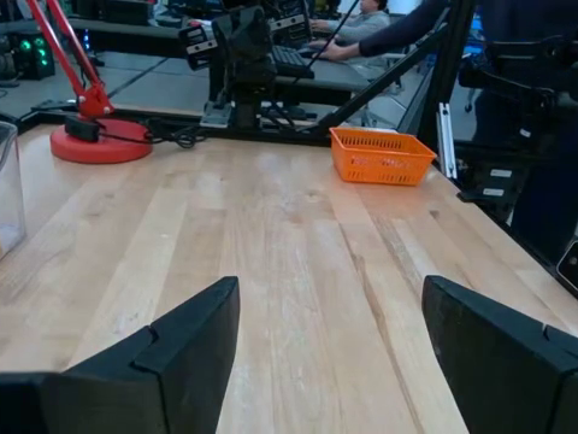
less depth (the spot at (176, 183) vs the spot at (371, 416)): the spot at (371, 416)
proximity winner the spot at (188, 352) vs the spot at (279, 89): the spot at (188, 352)
straight-line distance the spot at (188, 352) to the spot at (387, 352): 27 cm
estimated depth of the spot at (387, 352): 31 cm
proximity winner the spot at (388, 189) vs the spot at (403, 62): the spot at (388, 189)
